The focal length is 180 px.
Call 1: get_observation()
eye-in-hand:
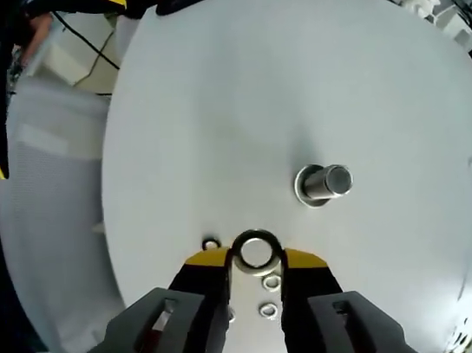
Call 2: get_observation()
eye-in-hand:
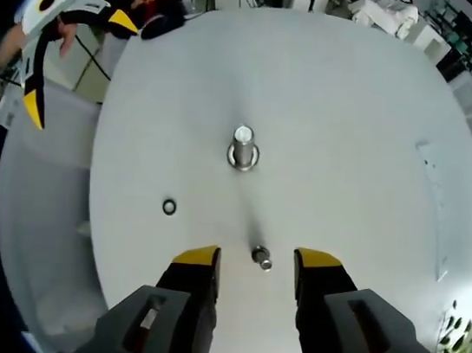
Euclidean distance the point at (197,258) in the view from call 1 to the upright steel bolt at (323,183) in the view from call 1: 8.0 centimetres
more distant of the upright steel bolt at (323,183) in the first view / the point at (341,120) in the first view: the point at (341,120) in the first view
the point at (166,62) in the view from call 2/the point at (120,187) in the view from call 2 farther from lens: the point at (166,62) in the view from call 2
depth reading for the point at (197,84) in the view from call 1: 18.3 centimetres
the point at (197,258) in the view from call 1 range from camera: 9.0 centimetres
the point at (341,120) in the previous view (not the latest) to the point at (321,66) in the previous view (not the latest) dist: 7.1 centimetres
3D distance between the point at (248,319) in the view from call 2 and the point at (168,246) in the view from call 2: 12.7 centimetres
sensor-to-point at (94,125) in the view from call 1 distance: 20.7 centimetres
